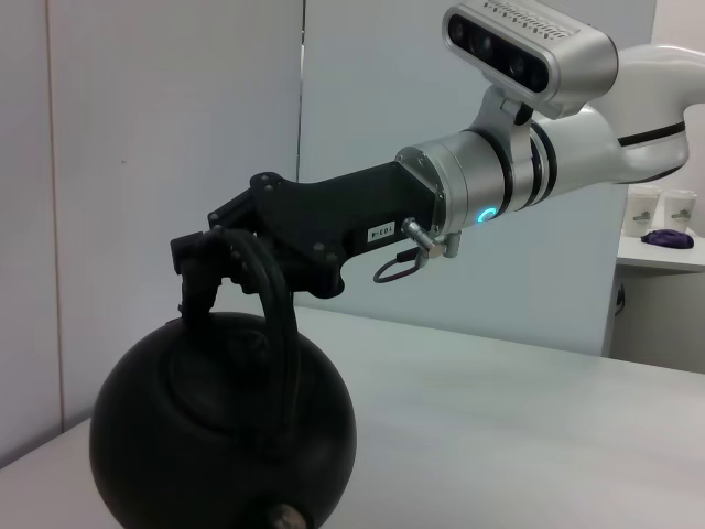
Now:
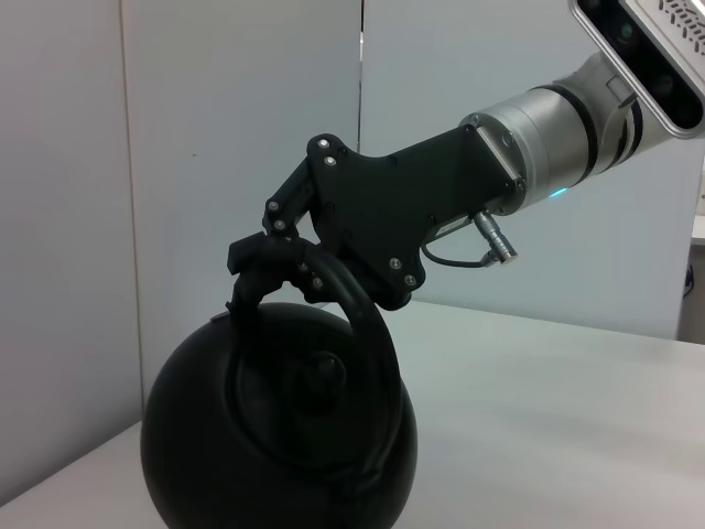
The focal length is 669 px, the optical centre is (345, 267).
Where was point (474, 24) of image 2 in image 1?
[412, 44]
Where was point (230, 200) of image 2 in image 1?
[162, 209]
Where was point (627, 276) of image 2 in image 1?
[556, 293]
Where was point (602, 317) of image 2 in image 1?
[532, 334]
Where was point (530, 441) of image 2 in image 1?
[458, 455]
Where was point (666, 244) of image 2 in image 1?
[594, 263]
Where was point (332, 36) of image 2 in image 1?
[272, 49]
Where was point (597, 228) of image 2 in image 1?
[528, 247]
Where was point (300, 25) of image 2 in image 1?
[238, 37]
